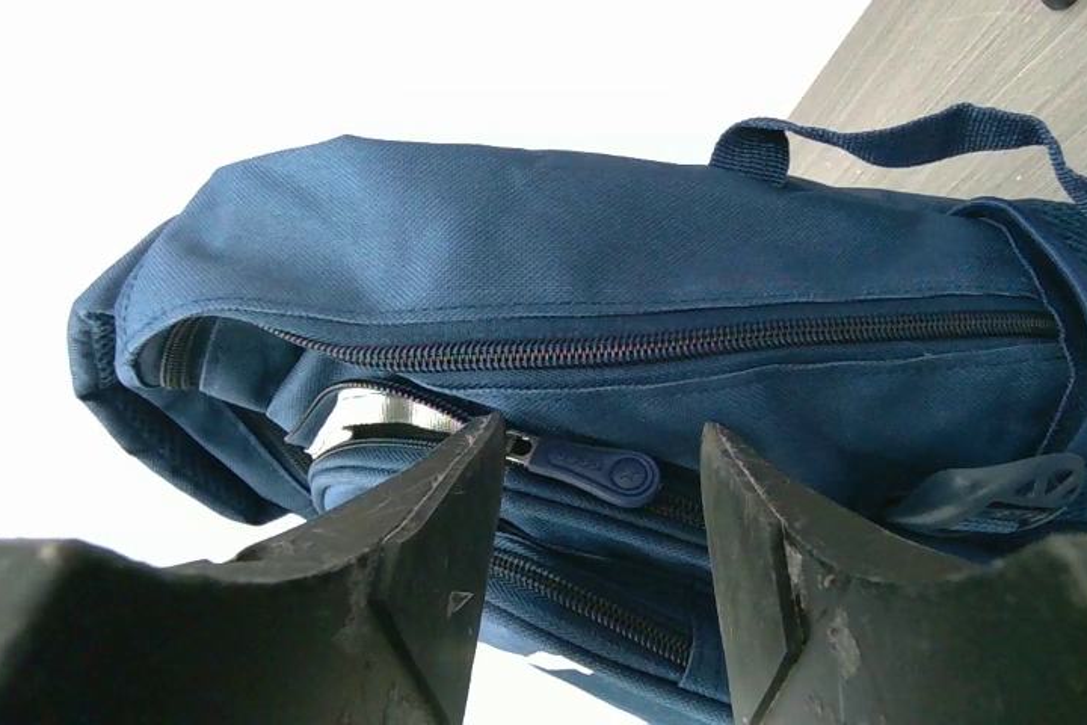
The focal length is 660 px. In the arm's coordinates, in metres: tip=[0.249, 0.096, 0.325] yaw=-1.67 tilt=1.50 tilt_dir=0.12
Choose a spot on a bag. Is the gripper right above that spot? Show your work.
Bag: at (969, 355)
Where the gripper would land: (598, 438)
Offset right in the image ≈ 0.032 m
Offset up in the image ≈ 0.020 m
Image right, in the arm's axes = (cos(yaw), sin(yaw)) = (cos(-1.67), sin(-1.67)) = (-0.099, -0.995)
Image up, in the arm's axes = (-sin(yaw), cos(yaw)) = (0.995, -0.099)
Move = offset right × image right + offset up × image up = 0.032 × (-0.099, -0.995) + 0.020 × (0.995, -0.099) = (0.017, -0.034) m
Target = tip + move = (0.249, 0.096) + (0.017, -0.034) = (0.266, 0.062) m
Distance to move = √(0.017² + (-0.034)²) = 0.038 m
Lined up (within 0.02 m)? 0.038 ≥ 0.02, so no
